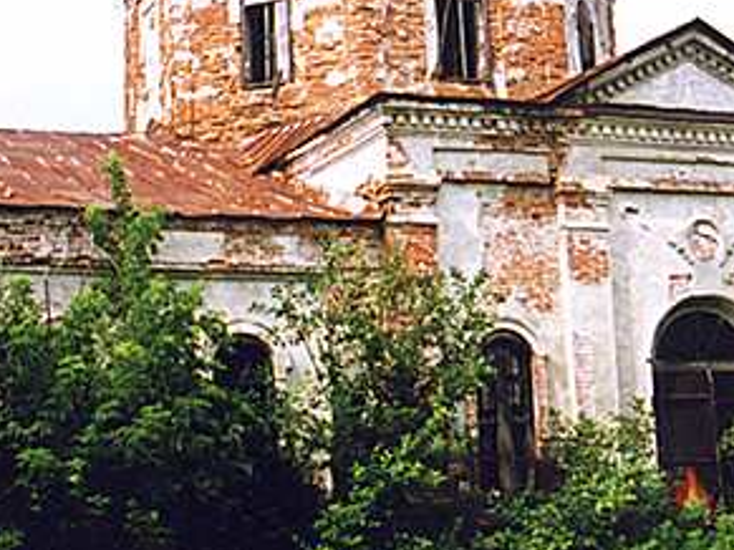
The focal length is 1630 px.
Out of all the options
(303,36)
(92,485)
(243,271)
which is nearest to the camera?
(92,485)

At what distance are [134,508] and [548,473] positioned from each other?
5.69 m

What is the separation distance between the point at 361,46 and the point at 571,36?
3277 mm

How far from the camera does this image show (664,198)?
2014 cm

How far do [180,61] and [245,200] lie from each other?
4.43 metres

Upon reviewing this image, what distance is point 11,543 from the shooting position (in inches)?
569

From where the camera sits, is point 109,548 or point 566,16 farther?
point 566,16

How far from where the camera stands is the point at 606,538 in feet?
56.5

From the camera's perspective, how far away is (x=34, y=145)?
21.0 metres

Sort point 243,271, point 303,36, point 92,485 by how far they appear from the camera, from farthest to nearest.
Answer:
1. point 303,36
2. point 243,271
3. point 92,485

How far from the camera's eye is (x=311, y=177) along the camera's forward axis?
814 inches

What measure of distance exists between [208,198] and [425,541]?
5.23 meters

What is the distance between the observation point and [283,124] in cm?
2235

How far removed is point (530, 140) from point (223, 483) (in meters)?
6.27

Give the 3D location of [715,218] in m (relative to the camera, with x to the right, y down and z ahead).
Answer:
(4.20, -0.71, 20.34)

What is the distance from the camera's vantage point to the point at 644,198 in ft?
65.8

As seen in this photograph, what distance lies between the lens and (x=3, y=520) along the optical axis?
1483cm

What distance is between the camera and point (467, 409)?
18.8 metres

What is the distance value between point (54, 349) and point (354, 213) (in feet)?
17.4

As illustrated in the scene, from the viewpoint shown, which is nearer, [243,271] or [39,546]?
[39,546]

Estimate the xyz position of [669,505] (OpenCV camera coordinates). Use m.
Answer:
(3.16, 2.41, 17.86)

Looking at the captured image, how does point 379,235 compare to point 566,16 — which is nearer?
point 379,235

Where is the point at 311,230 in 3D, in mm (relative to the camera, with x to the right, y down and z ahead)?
(-636, -506, 18814)
